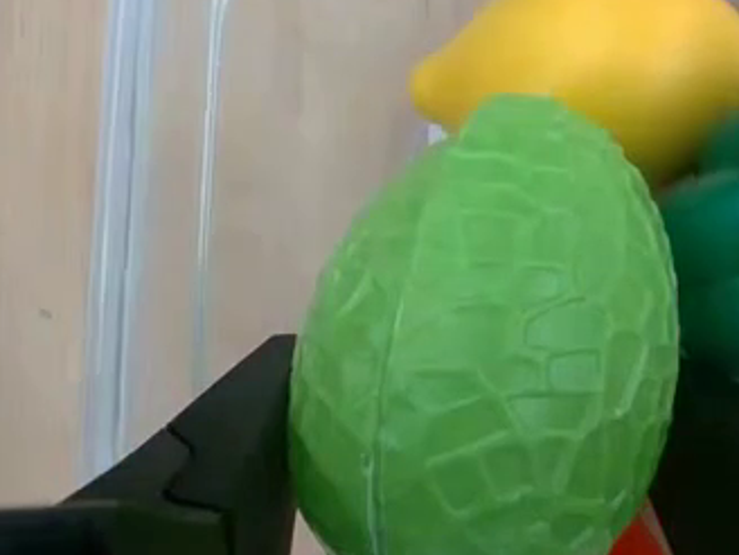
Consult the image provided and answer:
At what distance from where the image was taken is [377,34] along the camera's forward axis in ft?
0.558

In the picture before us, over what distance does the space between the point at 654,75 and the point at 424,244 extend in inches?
1.97

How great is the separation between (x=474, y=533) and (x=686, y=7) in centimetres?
7.8

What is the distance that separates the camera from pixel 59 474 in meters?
0.192

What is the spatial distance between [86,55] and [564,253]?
6.70 inches

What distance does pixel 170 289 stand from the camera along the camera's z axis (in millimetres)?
184

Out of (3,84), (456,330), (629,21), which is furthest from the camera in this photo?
(3,84)

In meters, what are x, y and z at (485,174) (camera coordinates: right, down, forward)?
(0.013, -0.011, 0.078)

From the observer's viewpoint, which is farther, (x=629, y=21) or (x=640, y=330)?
(x=629, y=21)

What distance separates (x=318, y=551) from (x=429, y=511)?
0.327ft

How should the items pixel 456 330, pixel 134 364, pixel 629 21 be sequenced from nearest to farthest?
pixel 456 330, pixel 629 21, pixel 134 364

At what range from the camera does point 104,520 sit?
1.66 inches

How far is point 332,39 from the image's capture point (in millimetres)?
174

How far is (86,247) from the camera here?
195 millimetres

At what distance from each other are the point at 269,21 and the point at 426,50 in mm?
43

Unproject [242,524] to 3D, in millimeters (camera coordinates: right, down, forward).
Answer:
(-11, 22, 67)

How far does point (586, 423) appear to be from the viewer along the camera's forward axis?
0.237 ft

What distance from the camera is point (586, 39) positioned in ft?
0.337

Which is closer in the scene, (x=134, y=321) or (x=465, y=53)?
(x=465, y=53)

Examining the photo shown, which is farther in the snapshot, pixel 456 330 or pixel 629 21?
pixel 629 21

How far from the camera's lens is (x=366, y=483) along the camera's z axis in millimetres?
73

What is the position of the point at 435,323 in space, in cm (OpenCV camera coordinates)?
(0.7, 0.5, 7.2)
